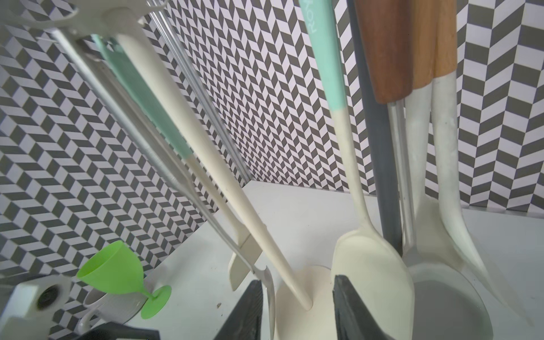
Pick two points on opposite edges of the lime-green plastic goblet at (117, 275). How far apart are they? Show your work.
Actual size ≈ 19.6 cm
Edges: (94, 254), (157, 312)
Size in pixels = √((157 - 94)² + (312 - 254)²) = 86 px
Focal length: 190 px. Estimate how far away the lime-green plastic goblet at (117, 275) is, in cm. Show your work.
Distance from the camera = focal length × actual size / size in pixels = 190 × 19.6 / 86 = 43.3 cm
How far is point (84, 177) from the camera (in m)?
0.501
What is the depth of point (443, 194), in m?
0.156
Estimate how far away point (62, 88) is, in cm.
45.7
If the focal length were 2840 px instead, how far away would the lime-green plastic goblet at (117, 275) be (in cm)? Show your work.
Distance from the camera = focal length × actual size / size in pixels = 2840 × 19.6 / 86 = 647.3 cm
